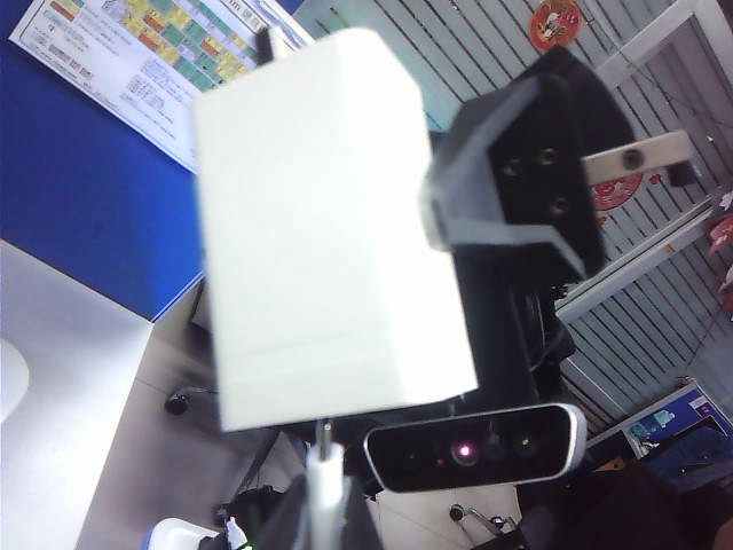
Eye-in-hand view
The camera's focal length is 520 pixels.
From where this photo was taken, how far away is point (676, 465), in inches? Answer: 90.3 in.
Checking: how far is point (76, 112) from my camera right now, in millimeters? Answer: 584 mm.
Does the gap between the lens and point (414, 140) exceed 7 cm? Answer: Yes.
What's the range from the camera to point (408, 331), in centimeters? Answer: 8.3 cm.
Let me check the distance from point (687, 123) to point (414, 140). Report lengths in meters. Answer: 2.459 m.
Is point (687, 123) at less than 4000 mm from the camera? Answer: Yes.
